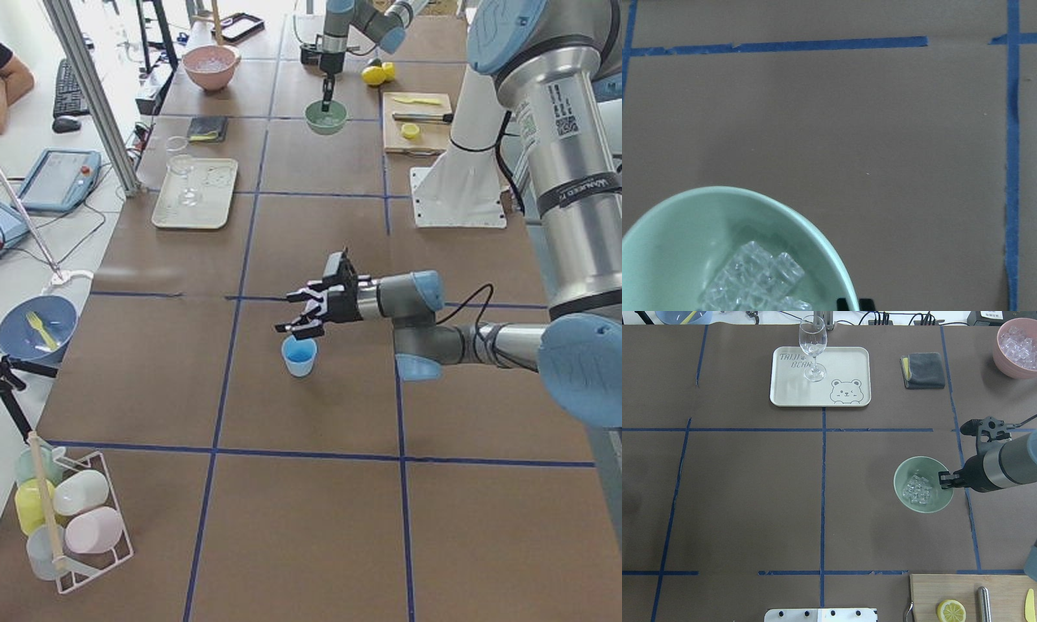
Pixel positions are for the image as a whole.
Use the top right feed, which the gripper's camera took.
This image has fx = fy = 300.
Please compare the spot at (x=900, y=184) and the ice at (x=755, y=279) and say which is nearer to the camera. ice at (x=755, y=279)
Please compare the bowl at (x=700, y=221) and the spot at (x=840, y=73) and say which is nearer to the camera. bowl at (x=700, y=221)
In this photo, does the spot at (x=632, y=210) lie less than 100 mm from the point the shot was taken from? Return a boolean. False
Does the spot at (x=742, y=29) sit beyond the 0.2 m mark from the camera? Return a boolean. True
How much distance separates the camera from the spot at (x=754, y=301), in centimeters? 21.0
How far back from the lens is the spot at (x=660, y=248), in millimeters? 197
